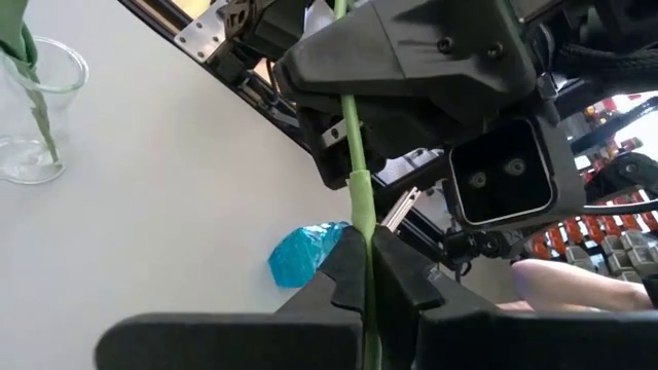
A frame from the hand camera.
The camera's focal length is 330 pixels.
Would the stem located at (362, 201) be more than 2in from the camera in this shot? Yes.
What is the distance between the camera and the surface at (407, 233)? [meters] Around 0.705m.
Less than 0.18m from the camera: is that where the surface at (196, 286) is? No.
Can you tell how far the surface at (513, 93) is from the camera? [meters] The surface at (513, 93) sits about 0.112m away.
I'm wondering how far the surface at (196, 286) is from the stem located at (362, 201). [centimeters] Roughly 33.4cm.
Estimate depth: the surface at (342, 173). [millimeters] 202mm or so.
